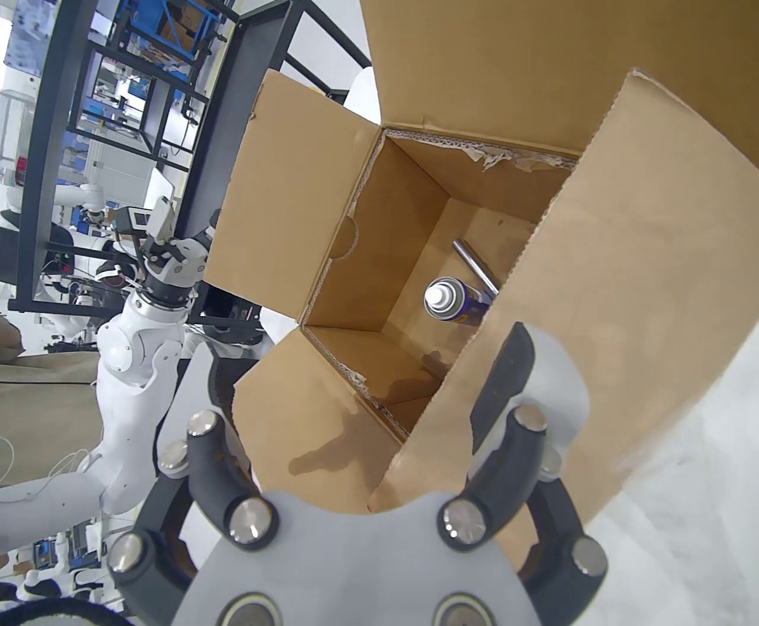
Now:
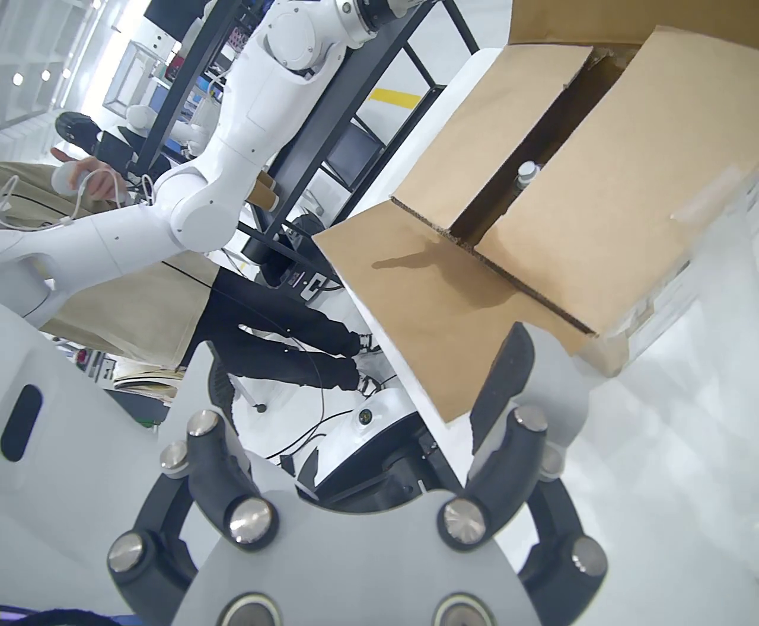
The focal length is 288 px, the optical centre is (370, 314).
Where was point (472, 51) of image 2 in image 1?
[358, 62]
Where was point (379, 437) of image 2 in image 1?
hidden
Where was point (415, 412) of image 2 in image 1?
hidden
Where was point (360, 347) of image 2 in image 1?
hidden
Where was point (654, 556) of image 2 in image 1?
out of view
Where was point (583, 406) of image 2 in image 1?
moved
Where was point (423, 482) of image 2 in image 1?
hidden
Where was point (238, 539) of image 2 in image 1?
on the gripper
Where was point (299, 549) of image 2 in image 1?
on the gripper
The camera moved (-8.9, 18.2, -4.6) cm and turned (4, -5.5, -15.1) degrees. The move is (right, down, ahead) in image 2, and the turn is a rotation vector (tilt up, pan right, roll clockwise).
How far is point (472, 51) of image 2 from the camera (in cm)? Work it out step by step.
Same point in image 1: (358, 62)
Lens distortion: too large to triangulate
Estimated depth ≈ 68.9 cm
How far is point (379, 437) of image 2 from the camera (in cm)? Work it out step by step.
Same point in image 1: hidden, so can't triangulate
Estimated depth ≈ 86.5 cm
